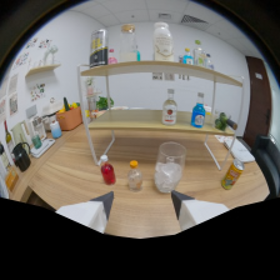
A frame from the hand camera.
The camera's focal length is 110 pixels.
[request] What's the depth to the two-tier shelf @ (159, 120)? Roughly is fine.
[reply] 33 centimeters
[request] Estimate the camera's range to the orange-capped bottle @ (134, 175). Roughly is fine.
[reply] 26 centimeters
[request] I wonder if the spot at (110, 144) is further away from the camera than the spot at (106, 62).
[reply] yes
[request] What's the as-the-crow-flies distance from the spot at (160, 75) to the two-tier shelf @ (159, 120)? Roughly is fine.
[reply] 180 centimeters
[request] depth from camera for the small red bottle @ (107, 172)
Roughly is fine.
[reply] 28 centimeters
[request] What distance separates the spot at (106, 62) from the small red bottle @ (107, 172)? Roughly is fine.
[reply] 30 centimeters
